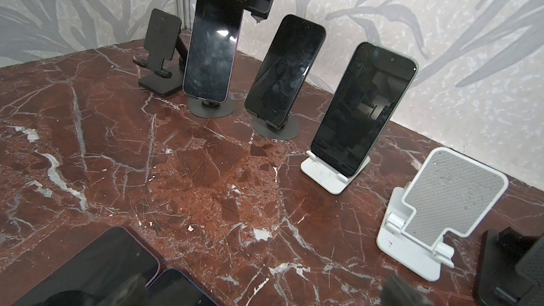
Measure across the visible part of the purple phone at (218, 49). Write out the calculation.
Real span ≈ 7.1 cm
Opposite edges: (189, 44), (235, 52)
Span in the image = sqrt((235 - 189)^2 + (52 - 44)^2) = 47 px
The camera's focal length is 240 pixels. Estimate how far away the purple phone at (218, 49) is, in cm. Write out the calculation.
Depth = focal length * real span / span in the image = 240 * 7.1 / 47 = 36.3 cm
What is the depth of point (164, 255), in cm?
23.7
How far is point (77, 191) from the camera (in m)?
0.27
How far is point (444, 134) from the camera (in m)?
0.48
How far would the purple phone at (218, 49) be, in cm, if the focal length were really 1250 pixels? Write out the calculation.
Depth = focal length * real span / span in the image = 1250 * 7.1 / 47 = 188.8 cm
